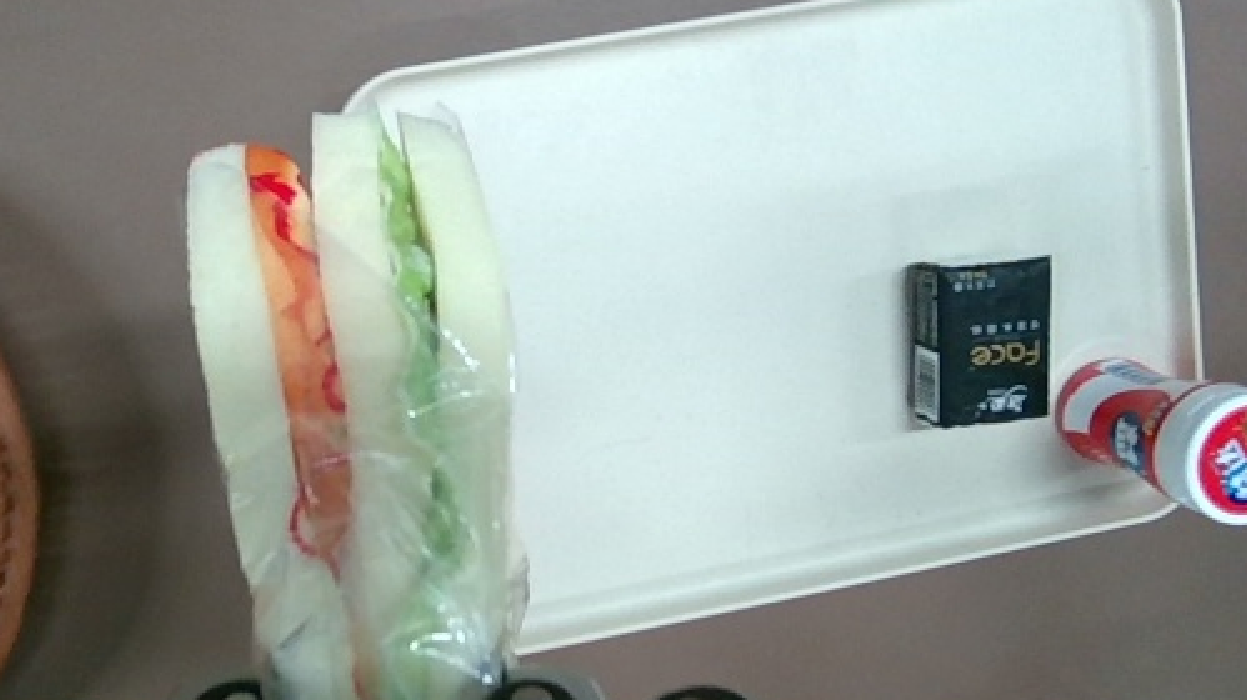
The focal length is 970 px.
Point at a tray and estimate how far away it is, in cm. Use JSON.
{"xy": [750, 296], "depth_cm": 43.8}
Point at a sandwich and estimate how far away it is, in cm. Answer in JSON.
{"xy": [353, 441], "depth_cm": 12.1}
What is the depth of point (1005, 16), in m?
0.431
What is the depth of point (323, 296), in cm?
12.3
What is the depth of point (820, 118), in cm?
43.0
